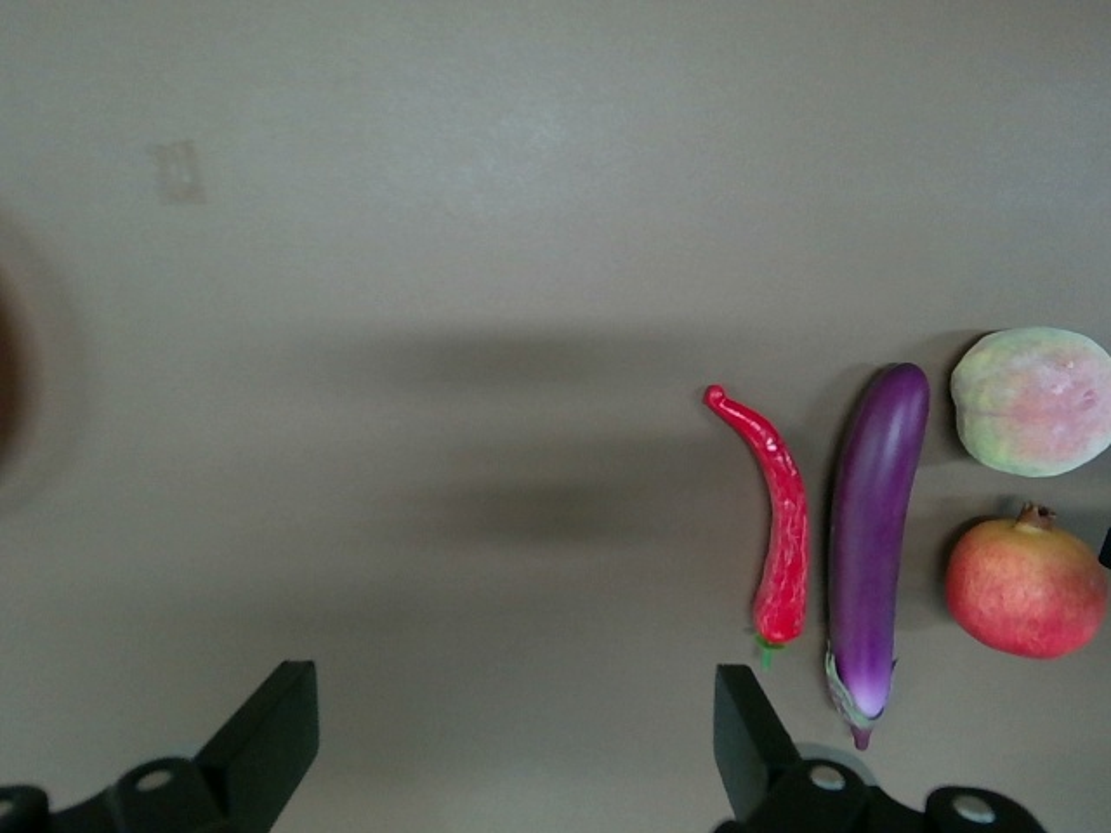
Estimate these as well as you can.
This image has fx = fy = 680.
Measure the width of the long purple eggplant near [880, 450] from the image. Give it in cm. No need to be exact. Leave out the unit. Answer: 4
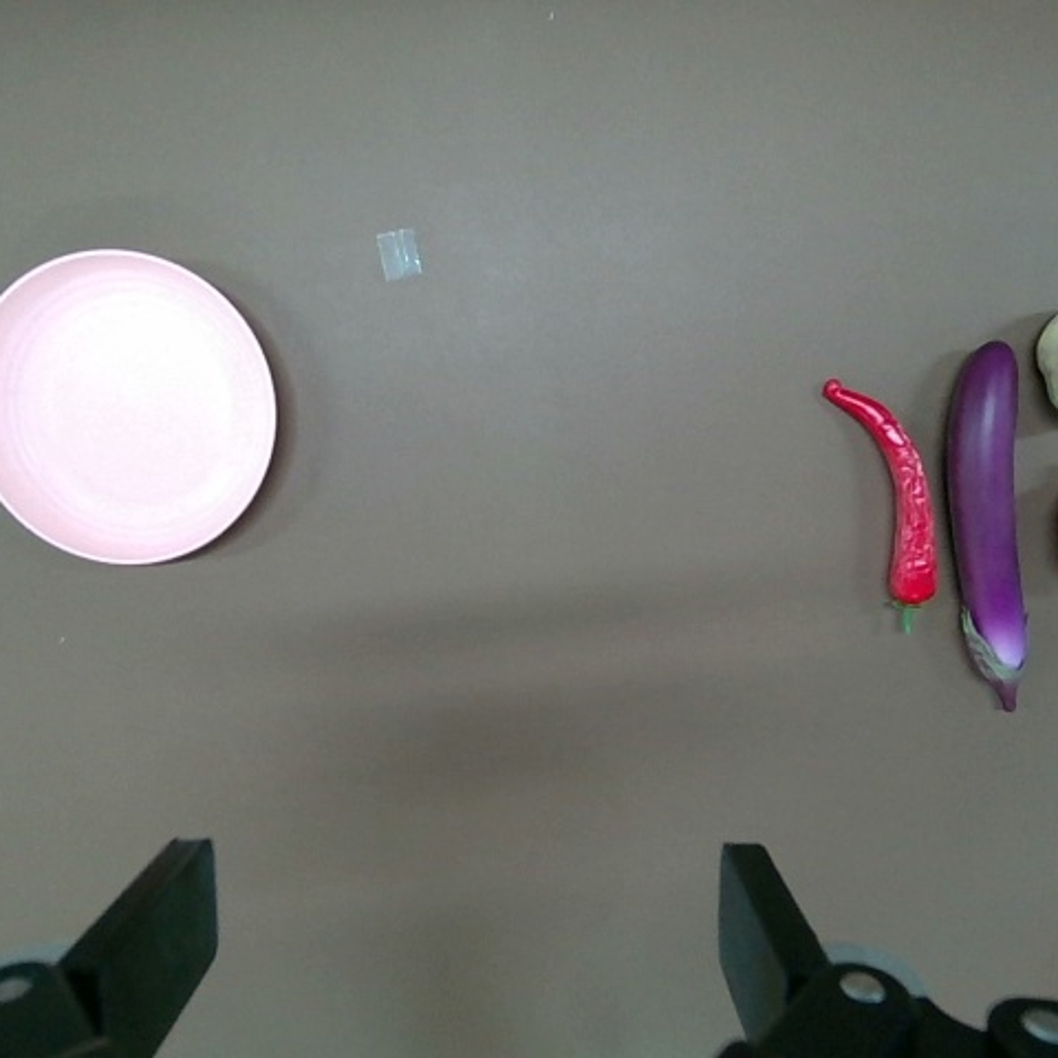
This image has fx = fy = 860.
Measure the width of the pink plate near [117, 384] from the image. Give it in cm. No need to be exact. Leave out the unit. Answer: 20
